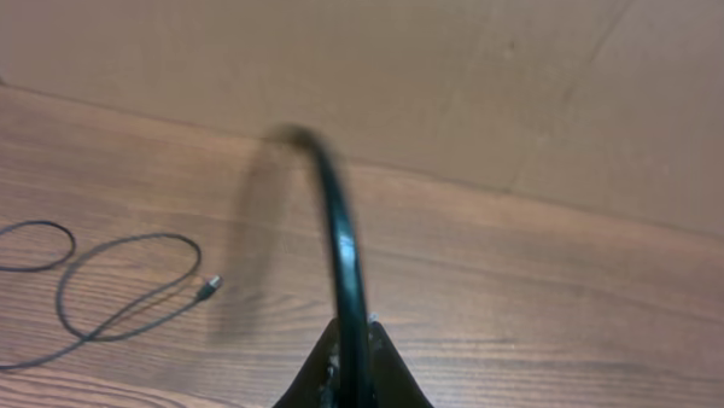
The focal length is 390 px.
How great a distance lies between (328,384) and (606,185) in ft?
2.202

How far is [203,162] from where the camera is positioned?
0.567m

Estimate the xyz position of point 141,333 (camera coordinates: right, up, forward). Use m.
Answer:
(-0.225, -0.133, 0.398)

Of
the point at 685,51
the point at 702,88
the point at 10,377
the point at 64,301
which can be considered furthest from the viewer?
the point at 702,88

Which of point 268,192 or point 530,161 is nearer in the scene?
point 268,192

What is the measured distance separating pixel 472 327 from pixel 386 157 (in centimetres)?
28.2

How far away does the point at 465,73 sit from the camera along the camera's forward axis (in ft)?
1.658

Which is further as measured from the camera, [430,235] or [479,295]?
[430,235]

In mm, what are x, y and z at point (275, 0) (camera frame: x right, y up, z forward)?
(-103, 244, 465)

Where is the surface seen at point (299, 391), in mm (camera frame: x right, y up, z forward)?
(-10, -29, 61)

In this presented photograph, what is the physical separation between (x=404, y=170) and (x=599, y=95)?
0.284 metres

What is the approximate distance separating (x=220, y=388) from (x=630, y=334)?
497 millimetres

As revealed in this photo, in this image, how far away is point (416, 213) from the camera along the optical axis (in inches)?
22.64

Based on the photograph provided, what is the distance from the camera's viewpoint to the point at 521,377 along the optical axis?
439 millimetres

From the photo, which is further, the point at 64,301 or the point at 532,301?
the point at 532,301

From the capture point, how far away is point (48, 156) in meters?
0.526

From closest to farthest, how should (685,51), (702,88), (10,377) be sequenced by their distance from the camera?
1. (10,377)
2. (685,51)
3. (702,88)

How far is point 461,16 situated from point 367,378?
0.474 meters

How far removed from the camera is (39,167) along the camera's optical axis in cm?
51.1

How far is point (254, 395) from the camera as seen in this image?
14.94 inches

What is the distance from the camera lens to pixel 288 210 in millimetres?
537

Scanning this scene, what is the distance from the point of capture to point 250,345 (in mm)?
410

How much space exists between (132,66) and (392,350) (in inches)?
24.65
